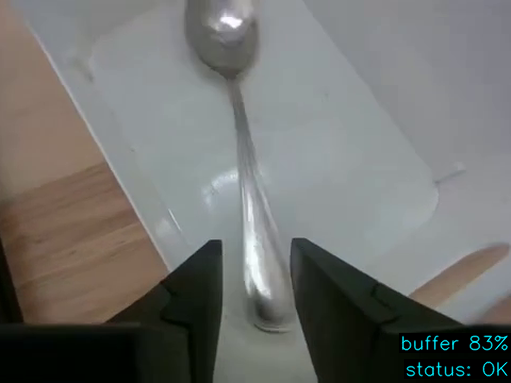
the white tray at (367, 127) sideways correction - 2.5 in to the right
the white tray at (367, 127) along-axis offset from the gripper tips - 3.5 in
